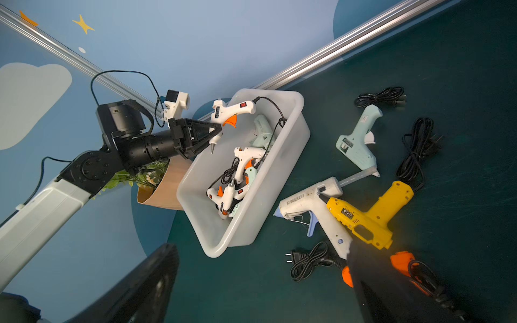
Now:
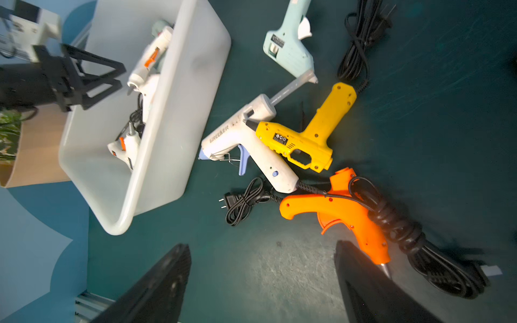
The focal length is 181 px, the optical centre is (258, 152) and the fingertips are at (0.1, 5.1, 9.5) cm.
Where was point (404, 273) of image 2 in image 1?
out of view
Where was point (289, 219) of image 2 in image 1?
[351, 286]
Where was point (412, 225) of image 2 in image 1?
[476, 320]
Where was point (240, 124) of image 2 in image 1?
[314, 195]
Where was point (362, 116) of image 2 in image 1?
[420, 210]
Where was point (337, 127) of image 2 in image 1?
[396, 214]
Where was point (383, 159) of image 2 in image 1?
[441, 251]
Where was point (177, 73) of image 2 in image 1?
[276, 153]
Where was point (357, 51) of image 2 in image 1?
[413, 161]
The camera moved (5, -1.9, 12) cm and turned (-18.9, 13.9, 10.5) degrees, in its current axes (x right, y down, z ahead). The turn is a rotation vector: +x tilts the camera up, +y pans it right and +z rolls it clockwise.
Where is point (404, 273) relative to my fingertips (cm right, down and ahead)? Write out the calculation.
Match in image 1: out of view, so can't triangulate
Depth by eye ≈ 20.9 cm
Right of the camera ≈ 16.8 cm
Down from the camera ≈ 13.1 cm
From the fingertips = (right, down, depth) - fingertips = (16.8, 13.1, 20.9) - (0.1, 5.1, 9.5) = (16.7, 8.0, 11.4) cm
If I closed now, would that point be between the fingertips? no
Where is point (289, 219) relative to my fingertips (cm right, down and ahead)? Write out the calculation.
Match in image 1: (351, 286)
Lens distortion: small, but non-square pixels can throw off triangulation
Depth by eye ≈ 25.6 cm
Right of the camera ≈ 4.4 cm
Down from the camera ≈ 8.8 cm
From the fingertips = (right, down, depth) - fingertips = (4.4, 8.8, 25.6) - (0.1, 5.1, 9.5) = (4.3, 3.7, 16.1) cm
If I closed now, would that point be between the fingertips? no
